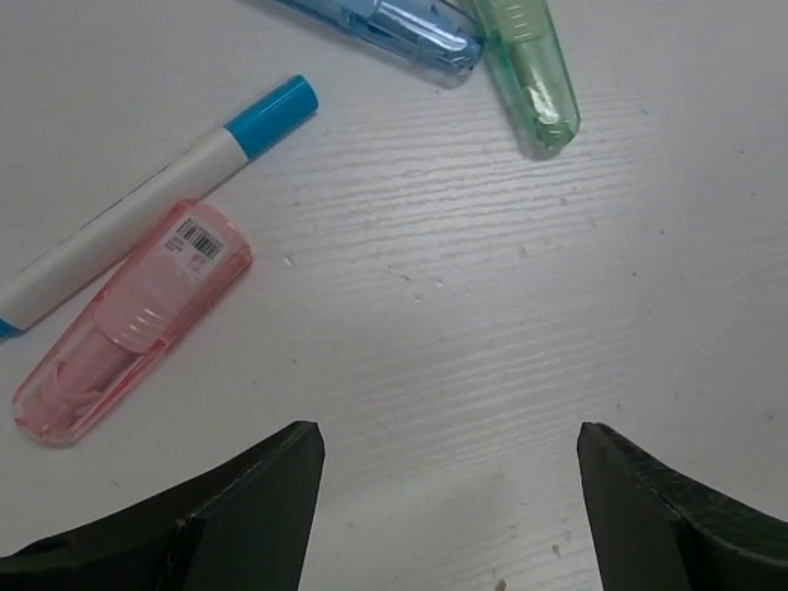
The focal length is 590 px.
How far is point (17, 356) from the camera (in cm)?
17.5
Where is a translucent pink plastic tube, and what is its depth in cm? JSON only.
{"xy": [193, 255], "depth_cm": 17.6}
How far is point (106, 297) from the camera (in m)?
0.172
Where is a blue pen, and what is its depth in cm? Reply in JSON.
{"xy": [431, 33], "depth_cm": 19.6}
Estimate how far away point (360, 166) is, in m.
0.200
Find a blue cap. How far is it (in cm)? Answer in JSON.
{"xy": [291, 104], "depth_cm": 18.8}
